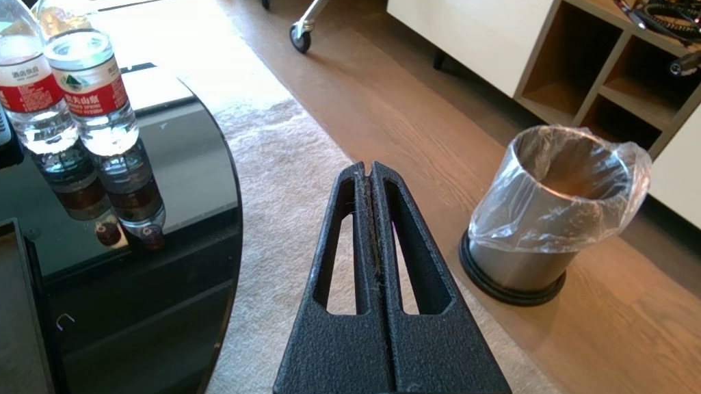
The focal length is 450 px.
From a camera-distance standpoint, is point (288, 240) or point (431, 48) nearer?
point (288, 240)

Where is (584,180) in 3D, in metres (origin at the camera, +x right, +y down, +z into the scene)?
(0.437, -0.029, 0.857)

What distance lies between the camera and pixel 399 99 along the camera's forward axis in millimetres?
1423

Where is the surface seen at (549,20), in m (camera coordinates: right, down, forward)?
(0.473, -0.421, 1.088)

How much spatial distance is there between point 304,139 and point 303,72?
35.3cm

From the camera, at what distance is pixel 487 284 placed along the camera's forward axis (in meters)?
0.945

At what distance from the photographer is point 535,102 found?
1.227 meters

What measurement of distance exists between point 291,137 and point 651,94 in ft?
2.834

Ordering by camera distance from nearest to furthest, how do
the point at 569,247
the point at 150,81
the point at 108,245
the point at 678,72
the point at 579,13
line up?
1. the point at 108,245
2. the point at 150,81
3. the point at 569,247
4. the point at 678,72
5. the point at 579,13

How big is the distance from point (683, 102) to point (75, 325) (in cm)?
118.4

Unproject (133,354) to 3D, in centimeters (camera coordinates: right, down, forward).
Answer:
(-18.0, 13.0, 35.6)

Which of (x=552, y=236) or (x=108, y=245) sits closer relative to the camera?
(x=108, y=245)

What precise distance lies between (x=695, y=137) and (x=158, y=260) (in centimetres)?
101.7

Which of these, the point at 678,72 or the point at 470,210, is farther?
the point at 470,210

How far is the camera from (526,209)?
753 mm

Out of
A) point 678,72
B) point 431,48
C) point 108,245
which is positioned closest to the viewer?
point 108,245

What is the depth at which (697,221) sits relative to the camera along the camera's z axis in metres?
0.973

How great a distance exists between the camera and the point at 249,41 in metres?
1.596

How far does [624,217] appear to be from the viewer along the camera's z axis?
713mm

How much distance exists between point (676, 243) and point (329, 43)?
1214 millimetres

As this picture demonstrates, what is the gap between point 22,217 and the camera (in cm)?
44.2

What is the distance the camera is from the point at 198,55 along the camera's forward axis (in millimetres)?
1500

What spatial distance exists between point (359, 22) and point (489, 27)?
651 millimetres
